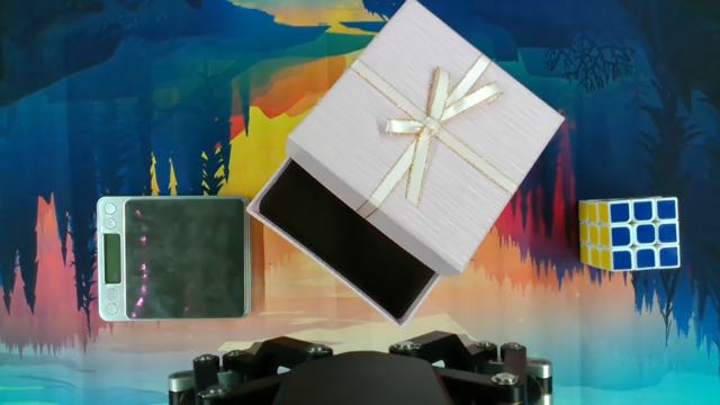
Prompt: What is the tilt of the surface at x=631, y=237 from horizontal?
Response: 1 deg

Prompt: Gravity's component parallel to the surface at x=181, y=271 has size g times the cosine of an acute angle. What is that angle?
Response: 89 deg

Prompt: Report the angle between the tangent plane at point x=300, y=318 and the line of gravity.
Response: 90 deg

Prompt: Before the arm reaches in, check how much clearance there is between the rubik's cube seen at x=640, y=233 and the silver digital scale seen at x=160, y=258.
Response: 11.1 inches

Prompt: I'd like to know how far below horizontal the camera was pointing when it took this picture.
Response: 90 deg

